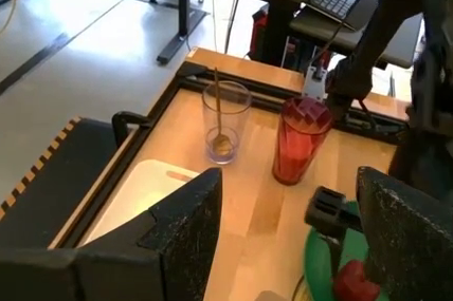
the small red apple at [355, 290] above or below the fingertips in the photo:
Below
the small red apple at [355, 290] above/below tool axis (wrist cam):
30.9 centimeters down
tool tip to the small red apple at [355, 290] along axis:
24.9 centimeters
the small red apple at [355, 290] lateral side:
Right
